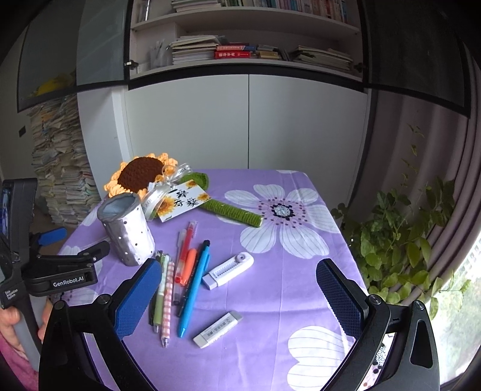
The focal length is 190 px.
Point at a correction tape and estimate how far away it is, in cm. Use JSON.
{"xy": [228, 270], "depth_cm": 24.2}
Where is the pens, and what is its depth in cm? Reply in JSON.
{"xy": [186, 270], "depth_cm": 24.3}
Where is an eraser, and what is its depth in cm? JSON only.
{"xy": [218, 329], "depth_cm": 17.5}
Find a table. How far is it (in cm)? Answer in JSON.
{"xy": [300, 288], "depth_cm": 22.7}
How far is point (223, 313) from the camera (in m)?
0.201
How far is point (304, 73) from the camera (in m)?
0.553
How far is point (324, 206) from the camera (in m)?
0.387
